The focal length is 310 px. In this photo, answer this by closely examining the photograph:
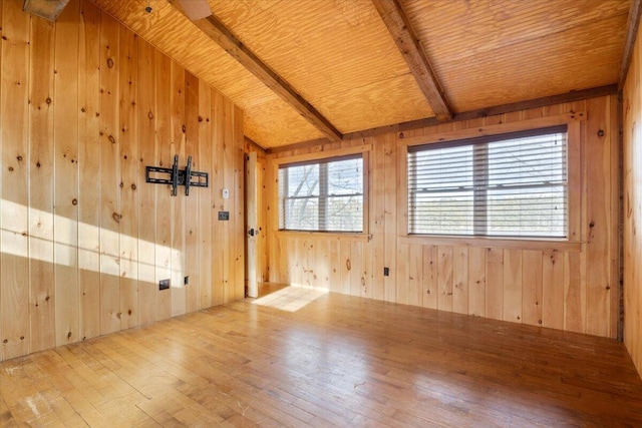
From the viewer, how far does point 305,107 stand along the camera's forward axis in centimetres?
383

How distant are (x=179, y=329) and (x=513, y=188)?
382 centimetres

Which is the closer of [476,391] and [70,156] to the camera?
[476,391]

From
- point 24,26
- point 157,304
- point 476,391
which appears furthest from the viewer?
point 157,304

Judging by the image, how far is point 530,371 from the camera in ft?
7.45

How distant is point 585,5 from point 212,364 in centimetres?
376

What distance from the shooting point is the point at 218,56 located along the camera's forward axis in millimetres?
3395

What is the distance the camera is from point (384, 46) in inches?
110

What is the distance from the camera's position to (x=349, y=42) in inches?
111

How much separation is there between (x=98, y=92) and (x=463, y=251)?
13.8ft

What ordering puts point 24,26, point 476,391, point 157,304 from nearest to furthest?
1. point 476,391
2. point 24,26
3. point 157,304

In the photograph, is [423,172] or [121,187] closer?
[121,187]

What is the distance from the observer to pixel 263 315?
3600mm

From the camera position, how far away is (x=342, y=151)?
15.0 feet

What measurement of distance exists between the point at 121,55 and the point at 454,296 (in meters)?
4.49

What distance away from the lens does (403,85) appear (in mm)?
3279

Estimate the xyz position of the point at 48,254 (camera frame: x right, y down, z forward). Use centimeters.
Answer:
(-237, 35, 268)

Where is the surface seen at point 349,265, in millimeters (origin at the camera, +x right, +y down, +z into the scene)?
(420, 751, 4516)

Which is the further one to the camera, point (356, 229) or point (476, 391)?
point (356, 229)

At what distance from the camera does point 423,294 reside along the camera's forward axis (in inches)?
152

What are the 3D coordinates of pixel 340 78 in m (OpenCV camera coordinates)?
(0.21, -1.48, 3.35)

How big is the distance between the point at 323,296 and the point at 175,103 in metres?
3.16

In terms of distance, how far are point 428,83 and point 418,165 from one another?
1.18 metres
